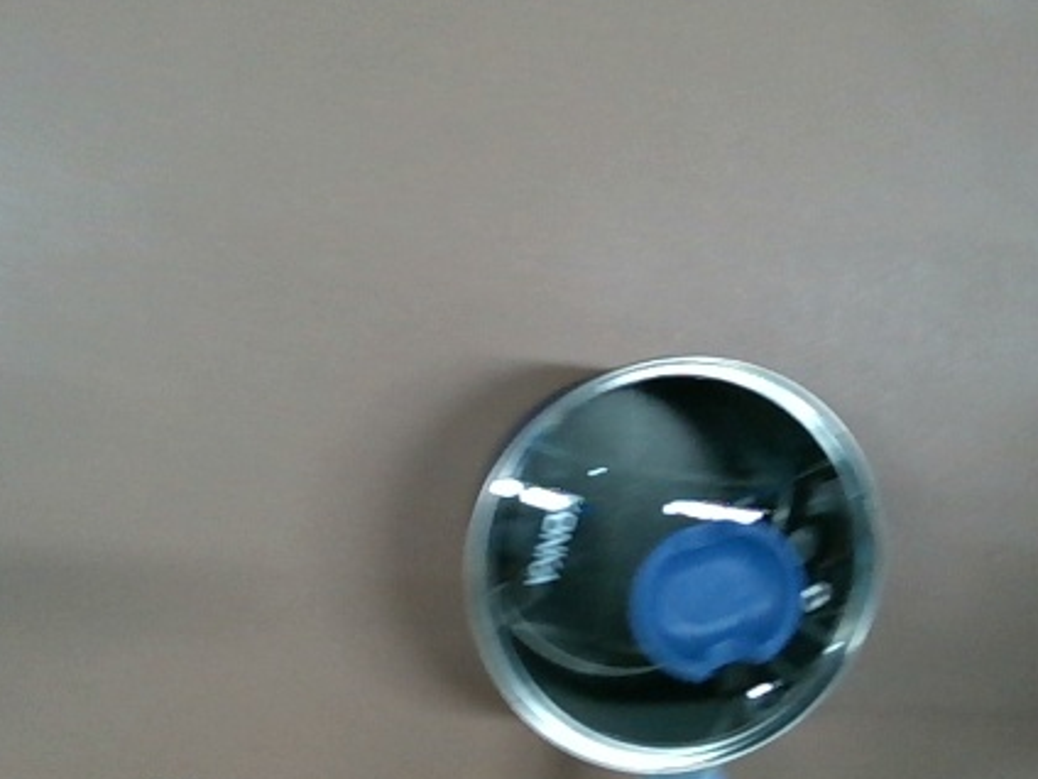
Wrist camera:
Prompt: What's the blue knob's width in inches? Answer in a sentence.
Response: My estimate is 2.5 inches.

